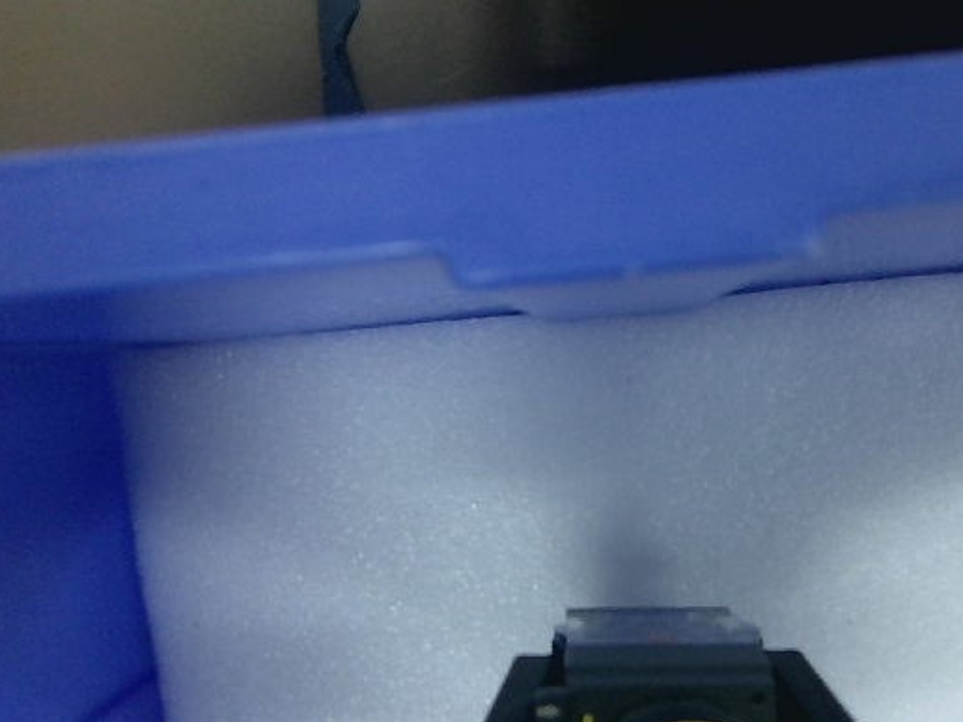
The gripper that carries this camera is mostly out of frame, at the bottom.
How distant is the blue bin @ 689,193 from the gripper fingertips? It measures 11.8 centimeters.
